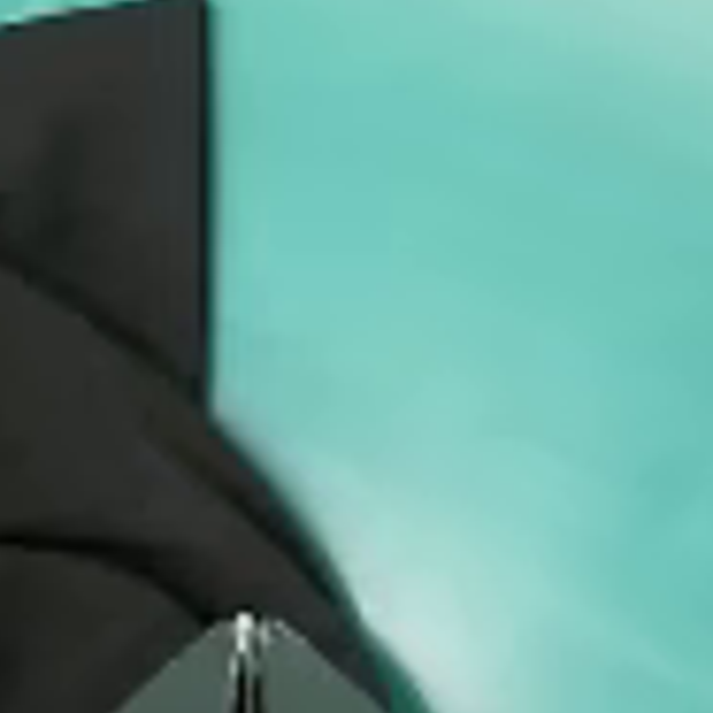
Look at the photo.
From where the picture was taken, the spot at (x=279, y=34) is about 0.680 m away.
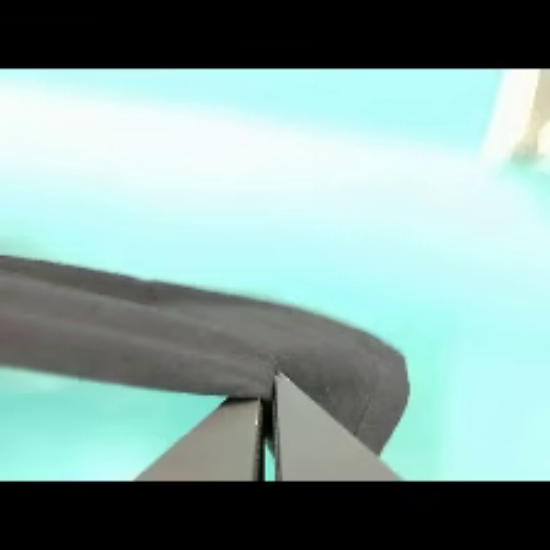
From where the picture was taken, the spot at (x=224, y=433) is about 0.124 m away.
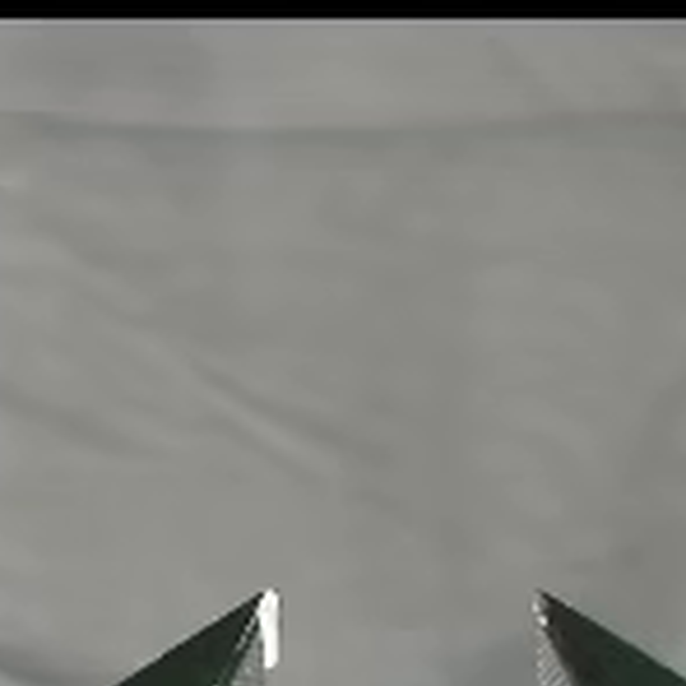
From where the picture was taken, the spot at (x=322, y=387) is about 0.353 m away.
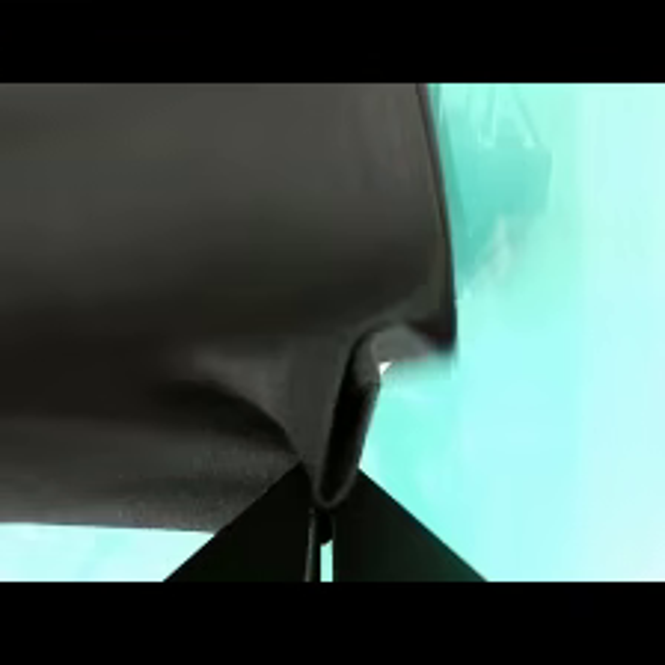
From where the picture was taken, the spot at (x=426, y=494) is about 0.352 m away.
